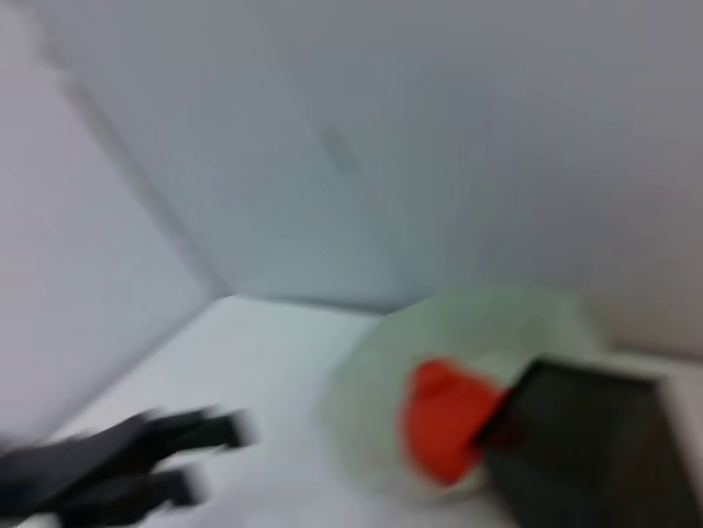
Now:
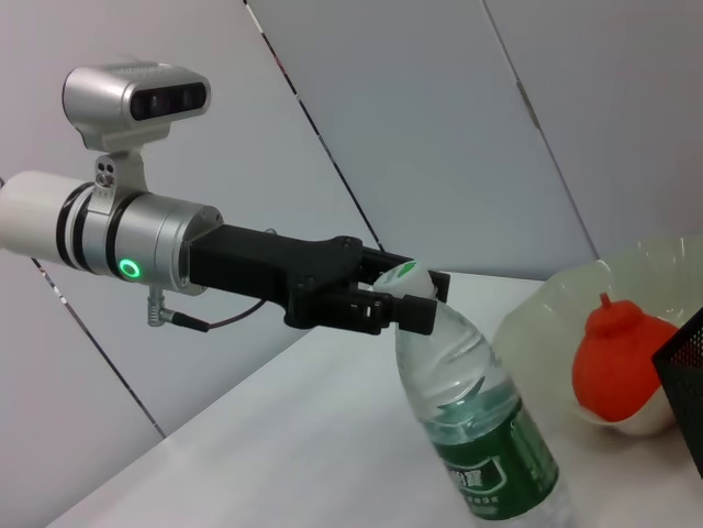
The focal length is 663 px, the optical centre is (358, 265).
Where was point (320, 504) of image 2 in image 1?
out of view
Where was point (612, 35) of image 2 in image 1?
[412, 92]
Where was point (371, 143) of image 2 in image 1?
[181, 171]
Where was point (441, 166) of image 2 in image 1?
[255, 200]
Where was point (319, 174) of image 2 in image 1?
[124, 200]
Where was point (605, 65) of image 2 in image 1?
[408, 120]
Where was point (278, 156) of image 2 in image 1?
[75, 183]
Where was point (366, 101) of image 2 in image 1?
[172, 129]
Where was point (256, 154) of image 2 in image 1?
[48, 181]
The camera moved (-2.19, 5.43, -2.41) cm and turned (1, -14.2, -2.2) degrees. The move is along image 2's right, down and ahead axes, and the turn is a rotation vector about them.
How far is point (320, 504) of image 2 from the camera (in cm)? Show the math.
In image 1: out of view, so can't triangulate
Estimated depth ≈ 56.1 cm
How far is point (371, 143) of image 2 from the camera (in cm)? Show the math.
In image 1: (181, 171)
Lens distortion: small
With the camera's turn undone = (181, 171) rotated by (-1, 14.2, 2.2) degrees = (353, 182)
Shift in y = 182 - 143 = 39 px
Pixels from centre = 182 - 265 = -83 px
Depth = (focal length × move down - pixels from centre × move ahead) / shift = (663 × 5.43 - (-83) × (-2.41)) / 39 = (3600.09 - 200.03) / 39 = 3400.06 / 39 = 87.2 cm
